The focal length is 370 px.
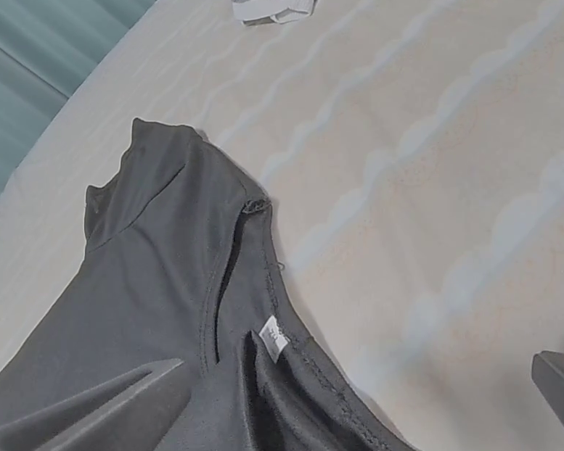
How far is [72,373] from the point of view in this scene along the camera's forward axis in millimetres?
323

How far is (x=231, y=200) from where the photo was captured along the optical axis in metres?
0.259

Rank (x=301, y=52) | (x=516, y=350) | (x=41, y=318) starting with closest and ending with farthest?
(x=516, y=350), (x=301, y=52), (x=41, y=318)

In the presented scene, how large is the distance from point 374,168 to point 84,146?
0.657 meters

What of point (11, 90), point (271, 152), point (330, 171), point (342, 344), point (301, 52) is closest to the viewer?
point (342, 344)

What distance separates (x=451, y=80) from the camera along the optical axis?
185 mm

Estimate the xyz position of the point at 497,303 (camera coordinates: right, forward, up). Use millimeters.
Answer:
(79, 125, -31)

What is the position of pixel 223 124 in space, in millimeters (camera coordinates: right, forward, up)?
(-54, 335, 90)

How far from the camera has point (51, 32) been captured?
1347 millimetres

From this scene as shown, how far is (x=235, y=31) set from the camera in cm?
44.0

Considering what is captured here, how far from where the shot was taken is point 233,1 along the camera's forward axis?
16.49 inches

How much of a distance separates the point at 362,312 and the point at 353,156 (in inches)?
3.61

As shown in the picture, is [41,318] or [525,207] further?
[41,318]

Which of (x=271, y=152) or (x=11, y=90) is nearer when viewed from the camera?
(x=271, y=152)

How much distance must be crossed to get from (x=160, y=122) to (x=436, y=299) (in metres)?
0.403

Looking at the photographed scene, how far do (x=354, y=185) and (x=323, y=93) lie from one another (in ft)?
0.307

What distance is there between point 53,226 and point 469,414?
0.640 metres

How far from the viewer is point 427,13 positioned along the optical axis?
8.80 inches

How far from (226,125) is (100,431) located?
0.292m

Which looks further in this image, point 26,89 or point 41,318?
point 26,89

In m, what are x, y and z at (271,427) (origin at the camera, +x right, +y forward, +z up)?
(-0.007, 0.162, -0.090)

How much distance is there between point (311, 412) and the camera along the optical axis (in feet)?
0.504

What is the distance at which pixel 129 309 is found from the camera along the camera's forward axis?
0.297m
